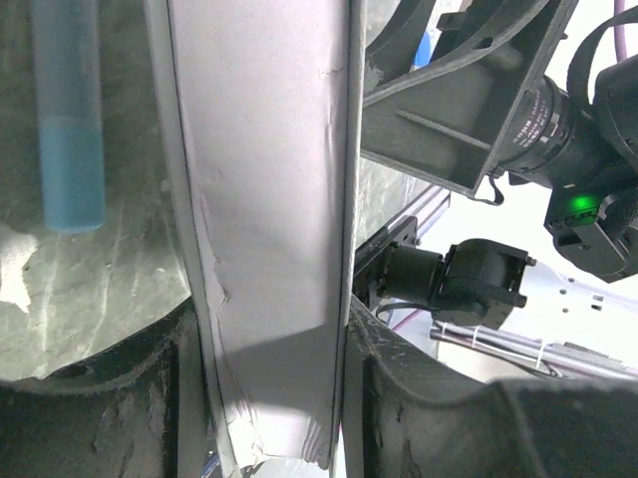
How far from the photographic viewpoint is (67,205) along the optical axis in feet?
0.546

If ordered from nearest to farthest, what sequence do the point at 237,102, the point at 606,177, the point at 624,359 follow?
the point at 237,102 → the point at 606,177 → the point at 624,359

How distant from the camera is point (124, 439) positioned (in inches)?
2.44

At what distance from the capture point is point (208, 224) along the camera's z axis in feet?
0.307

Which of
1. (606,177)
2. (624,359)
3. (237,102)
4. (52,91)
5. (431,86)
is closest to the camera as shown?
(237,102)

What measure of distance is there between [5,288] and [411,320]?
54.6cm

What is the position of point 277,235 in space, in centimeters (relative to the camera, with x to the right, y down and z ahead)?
(-0.9, -0.1, 9.5)

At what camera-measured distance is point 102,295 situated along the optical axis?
20.4 centimetres

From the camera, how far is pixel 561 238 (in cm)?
30.0

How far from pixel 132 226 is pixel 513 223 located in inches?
25.36

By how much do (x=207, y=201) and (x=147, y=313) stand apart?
0.163 metres

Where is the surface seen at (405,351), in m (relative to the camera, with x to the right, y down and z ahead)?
(0.018, 0.023, 0.091)

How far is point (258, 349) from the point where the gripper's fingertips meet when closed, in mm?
41

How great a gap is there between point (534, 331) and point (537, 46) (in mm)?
339

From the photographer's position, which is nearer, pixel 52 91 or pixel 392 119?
pixel 52 91

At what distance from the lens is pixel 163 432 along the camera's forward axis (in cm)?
8.1

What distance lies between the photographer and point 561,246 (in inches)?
11.78

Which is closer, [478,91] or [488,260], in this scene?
[478,91]

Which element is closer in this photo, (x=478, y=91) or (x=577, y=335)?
(x=478, y=91)

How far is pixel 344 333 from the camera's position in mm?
108

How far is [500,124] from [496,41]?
0.035m

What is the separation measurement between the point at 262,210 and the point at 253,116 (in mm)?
20

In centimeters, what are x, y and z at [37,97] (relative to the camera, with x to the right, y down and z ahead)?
(-10.8, -5.5, 15.8)

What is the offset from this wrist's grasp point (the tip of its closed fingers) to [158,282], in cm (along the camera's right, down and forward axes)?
(-7.5, 0.6, 8.5)

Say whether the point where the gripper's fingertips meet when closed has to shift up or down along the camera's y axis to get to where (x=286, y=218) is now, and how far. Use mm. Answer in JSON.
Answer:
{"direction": "up", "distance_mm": 23}

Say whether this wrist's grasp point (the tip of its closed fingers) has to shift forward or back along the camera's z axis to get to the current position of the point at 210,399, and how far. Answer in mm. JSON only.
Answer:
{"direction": "back", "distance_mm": 33}

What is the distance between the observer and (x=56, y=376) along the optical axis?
0.236ft
